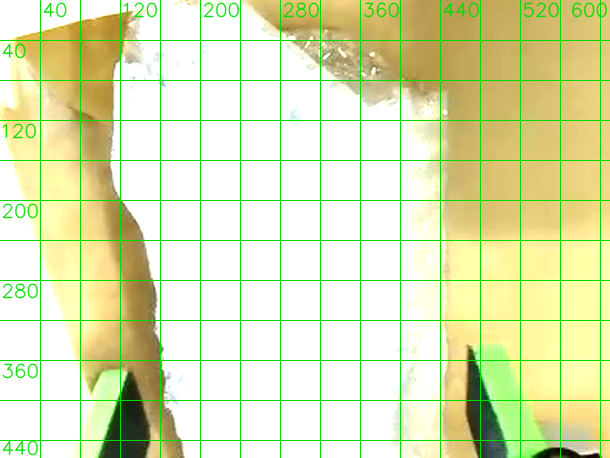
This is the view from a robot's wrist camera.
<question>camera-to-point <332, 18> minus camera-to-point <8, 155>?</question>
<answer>5.3 cm.</answer>
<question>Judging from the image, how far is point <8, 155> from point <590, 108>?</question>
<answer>14.8 cm.</answer>
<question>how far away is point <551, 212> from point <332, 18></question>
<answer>8.5 cm.</answer>
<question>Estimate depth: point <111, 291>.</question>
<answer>14.2 cm.</answer>
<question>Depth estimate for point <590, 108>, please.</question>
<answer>16.1 cm.</answer>
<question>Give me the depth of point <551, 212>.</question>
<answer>17.6 cm.</answer>
